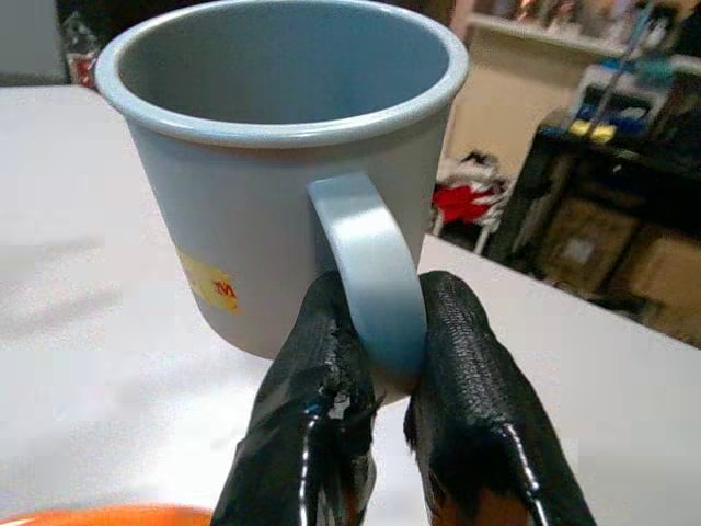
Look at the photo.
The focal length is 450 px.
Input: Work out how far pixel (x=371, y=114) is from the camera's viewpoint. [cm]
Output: The range from the camera to pixel (x=371, y=114) is 8.2 centimetres.
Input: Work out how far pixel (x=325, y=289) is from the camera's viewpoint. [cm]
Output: The range from the camera to pixel (x=325, y=289) is 7.9 centimetres.
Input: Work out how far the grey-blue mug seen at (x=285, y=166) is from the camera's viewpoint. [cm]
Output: The range from the camera to the grey-blue mug seen at (x=285, y=166) is 8.2 centimetres.
